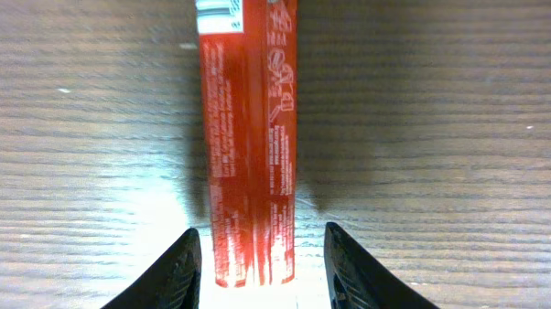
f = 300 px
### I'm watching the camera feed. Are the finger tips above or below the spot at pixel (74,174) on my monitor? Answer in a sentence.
The finger tips appear below the spot at pixel (74,174) in the shot.

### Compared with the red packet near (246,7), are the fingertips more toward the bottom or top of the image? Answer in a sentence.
The fingertips are nearer the bottom of the image than the red packet near (246,7).

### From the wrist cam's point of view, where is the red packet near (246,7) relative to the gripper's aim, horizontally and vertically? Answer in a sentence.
Correction is 0.2 centimeters left and 7.1 centimeters up.

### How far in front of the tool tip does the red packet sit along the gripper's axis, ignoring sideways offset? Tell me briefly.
1.4 centimeters more.

